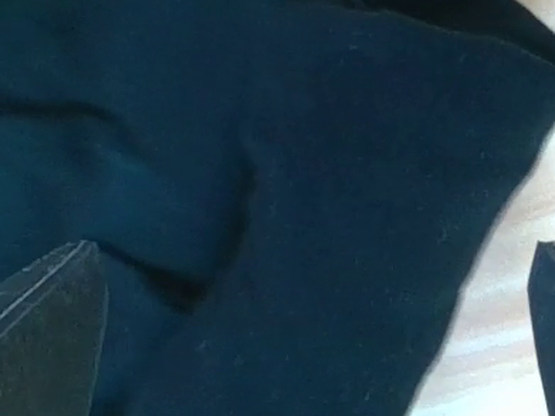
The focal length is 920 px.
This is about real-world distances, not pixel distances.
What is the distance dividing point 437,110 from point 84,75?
10.2cm

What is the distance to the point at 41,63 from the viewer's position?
25.5 centimetres

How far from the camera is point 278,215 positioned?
23.0 centimetres

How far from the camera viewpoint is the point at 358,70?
0.210 metres

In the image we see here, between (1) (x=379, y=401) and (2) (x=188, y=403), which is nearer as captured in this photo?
(1) (x=379, y=401)

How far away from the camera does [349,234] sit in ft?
0.727

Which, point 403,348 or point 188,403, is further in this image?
point 188,403

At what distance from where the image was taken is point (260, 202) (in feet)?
0.771

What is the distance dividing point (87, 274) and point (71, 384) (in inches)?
0.68

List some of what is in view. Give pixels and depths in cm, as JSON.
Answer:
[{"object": "t-shirt", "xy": [210, 148], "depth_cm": 24.9}]

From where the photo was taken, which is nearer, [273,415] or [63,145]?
[273,415]

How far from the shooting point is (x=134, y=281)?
0.267 metres

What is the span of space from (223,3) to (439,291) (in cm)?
9.1

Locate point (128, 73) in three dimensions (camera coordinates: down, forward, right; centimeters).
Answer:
(-3.7, 24.8, -4.0)

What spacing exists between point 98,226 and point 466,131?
0.115 meters

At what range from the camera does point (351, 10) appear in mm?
213

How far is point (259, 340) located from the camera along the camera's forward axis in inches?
9.41

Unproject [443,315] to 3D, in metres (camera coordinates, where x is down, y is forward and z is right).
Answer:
(0.026, 0.226, 0.041)
